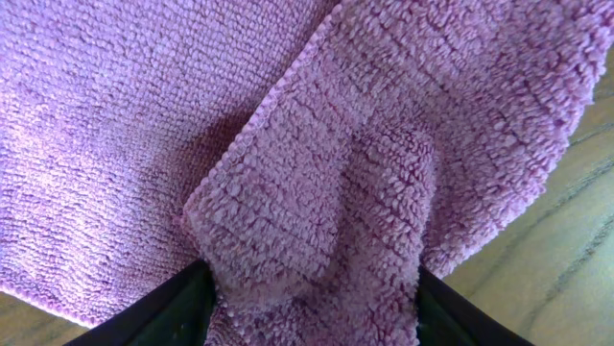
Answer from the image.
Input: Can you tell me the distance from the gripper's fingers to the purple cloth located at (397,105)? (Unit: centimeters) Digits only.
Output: 6.0
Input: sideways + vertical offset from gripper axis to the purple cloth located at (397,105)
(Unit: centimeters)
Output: 2.5 to the right; 5.2 up
